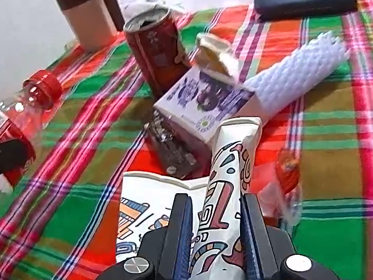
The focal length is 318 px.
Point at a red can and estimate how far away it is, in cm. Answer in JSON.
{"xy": [156, 53], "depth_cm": 28.7}
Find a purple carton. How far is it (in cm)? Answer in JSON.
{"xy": [205, 101], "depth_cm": 22.7}
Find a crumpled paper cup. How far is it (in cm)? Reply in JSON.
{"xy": [224, 197], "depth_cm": 11.6}
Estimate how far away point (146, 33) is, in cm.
27.4
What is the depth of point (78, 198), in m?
0.242
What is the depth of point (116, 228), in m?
0.208
